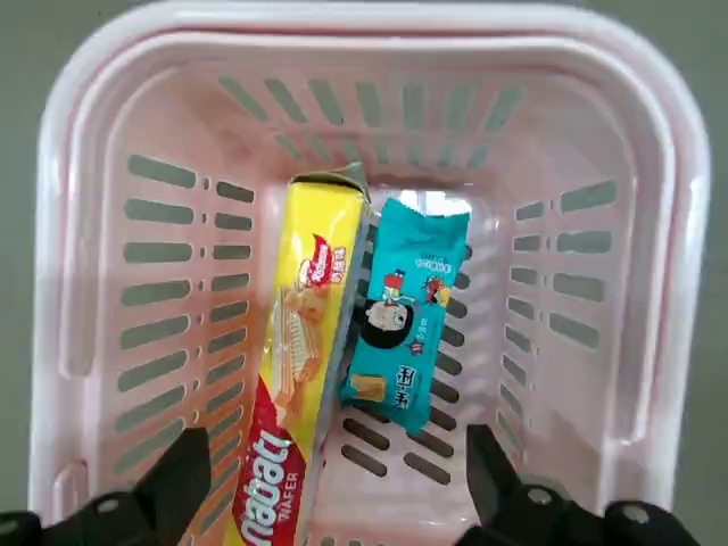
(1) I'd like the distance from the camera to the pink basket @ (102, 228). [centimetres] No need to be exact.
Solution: 15 cm
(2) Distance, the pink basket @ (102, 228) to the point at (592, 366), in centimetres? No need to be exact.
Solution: 17 cm
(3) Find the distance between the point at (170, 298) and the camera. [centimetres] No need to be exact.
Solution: 19 cm
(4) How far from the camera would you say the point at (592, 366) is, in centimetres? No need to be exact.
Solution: 15 cm
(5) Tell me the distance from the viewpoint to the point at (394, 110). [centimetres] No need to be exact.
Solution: 17 cm
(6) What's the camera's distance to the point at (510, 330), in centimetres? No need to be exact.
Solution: 25 cm
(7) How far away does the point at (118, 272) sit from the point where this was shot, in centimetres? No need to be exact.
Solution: 16 cm
